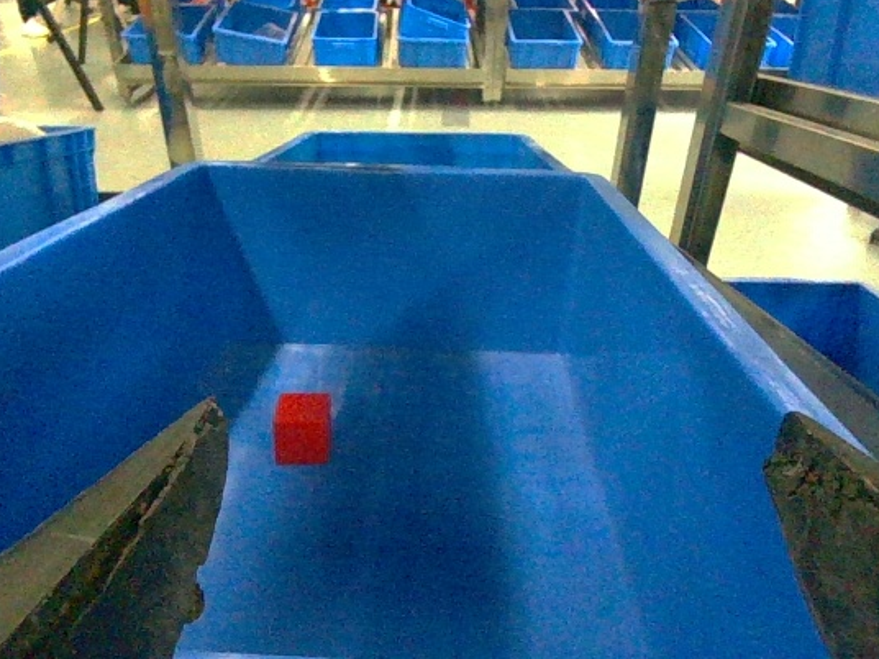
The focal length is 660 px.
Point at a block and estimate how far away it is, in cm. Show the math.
Location: (302, 430)
Edges: (302, 392), (302, 464)
Span in the image = 464 - 392 = 72 px
Physical span ~ 4.9 cm
Depth = focal length * physical span / span in the image = 660 * 4.9 / 72 = 44.9 cm
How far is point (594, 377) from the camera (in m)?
0.48
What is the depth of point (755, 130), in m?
0.82
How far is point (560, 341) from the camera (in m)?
0.60
